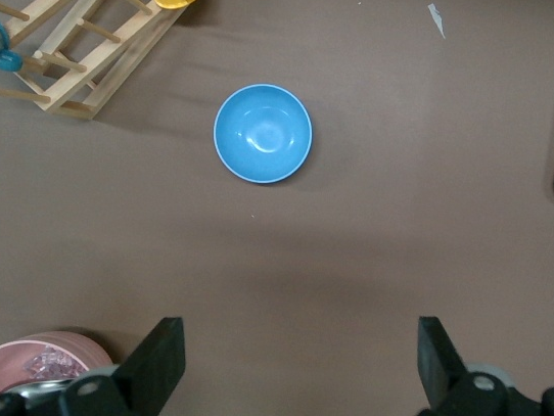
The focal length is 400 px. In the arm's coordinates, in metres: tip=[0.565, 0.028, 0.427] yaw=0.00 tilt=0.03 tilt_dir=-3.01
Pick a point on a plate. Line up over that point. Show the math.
Plate: pixel (264, 129)
Going straight down, the gripper lands at: (329, 190)
Error right in the picture: about -0.092 m
Error up in the picture: about 0.093 m
Picture right, in the arm's axes = (cos(yaw), sin(yaw)) = (cos(0.00), sin(0.00)) = (1.000, 0.000)
Picture up, in the arm's axes = (-sin(yaw), cos(yaw)) = (0.000, 1.000)
Move = error right * picture right + error up * picture up = -0.092 * (1.000, 0.000) + 0.093 * (0.000, 1.000) = (-0.092, 0.093) m
Goal = tip + move = (0.565, 0.028) + (-0.092, 0.093) = (0.473, 0.121) m
Length of the move = sqrt((-0.092)^2 + 0.093^2) = 0.131 m
Already lined up (within 0.02 m)? 0.131 >= 0.02, so no
